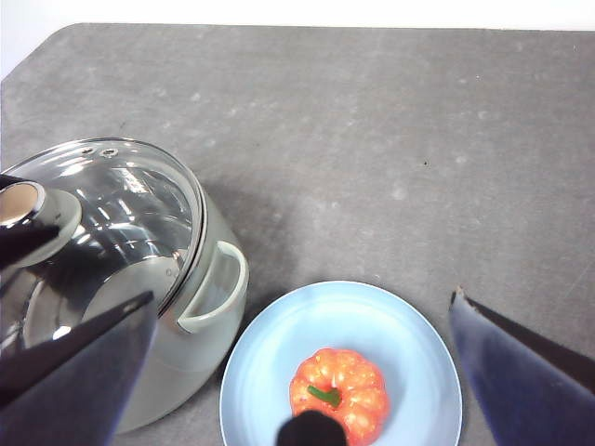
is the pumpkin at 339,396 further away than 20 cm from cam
Yes

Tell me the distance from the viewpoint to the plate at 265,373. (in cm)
39.1 cm

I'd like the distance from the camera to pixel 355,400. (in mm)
314 mm

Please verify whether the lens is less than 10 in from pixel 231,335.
No

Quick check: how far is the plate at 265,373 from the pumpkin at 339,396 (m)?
0.098 m

